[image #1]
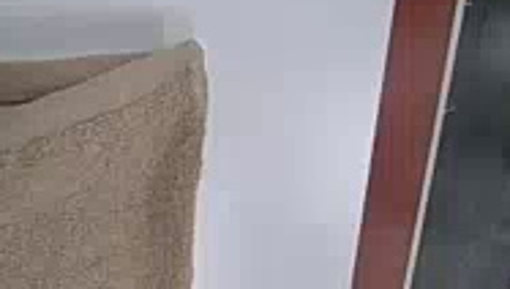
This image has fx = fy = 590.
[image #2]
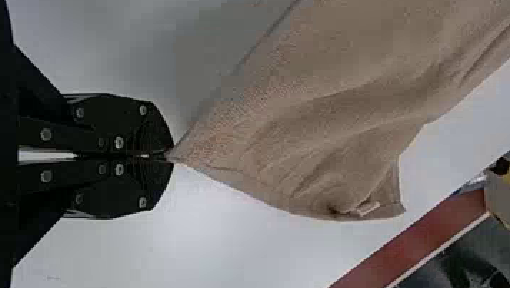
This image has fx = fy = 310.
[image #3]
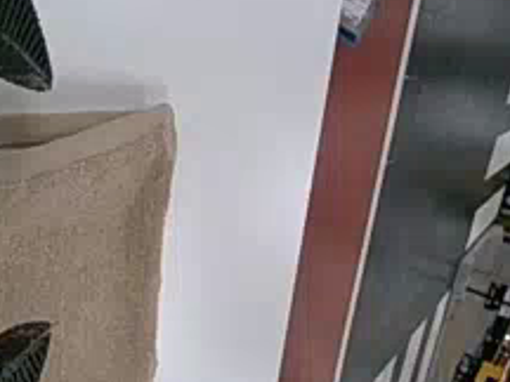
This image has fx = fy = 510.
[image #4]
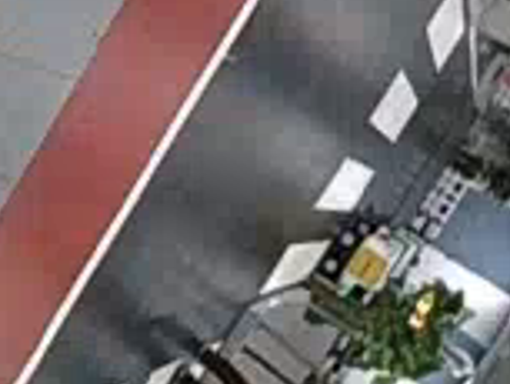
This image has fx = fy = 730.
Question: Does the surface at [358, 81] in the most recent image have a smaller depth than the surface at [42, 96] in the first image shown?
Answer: no

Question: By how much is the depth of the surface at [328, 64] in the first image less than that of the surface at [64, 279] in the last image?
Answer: 2.688 m

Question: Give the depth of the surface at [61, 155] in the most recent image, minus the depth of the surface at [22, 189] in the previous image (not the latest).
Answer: 2.225 m

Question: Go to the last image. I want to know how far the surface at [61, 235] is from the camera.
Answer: 2.833 m

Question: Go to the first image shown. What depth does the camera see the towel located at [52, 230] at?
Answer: 0.237 m

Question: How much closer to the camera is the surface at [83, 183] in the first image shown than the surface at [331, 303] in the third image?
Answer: 2.836 m

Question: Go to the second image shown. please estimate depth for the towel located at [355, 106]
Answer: 0.302 m

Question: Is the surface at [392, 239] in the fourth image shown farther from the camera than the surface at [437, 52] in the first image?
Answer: yes

